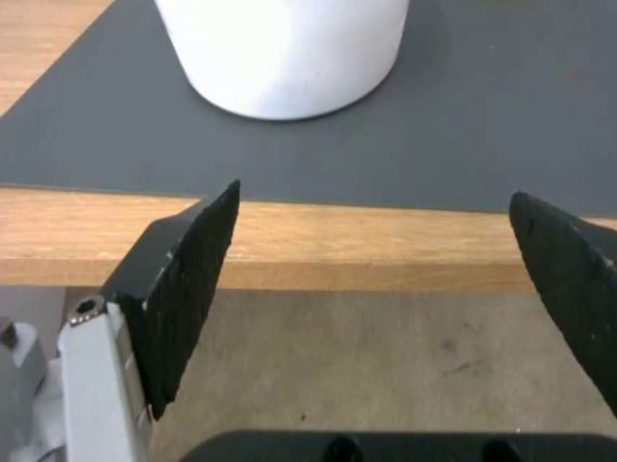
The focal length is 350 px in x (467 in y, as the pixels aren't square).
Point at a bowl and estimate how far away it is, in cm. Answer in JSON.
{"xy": [282, 35], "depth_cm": 21.3}
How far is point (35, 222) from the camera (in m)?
0.212
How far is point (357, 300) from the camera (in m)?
1.062
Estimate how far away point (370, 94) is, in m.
0.289
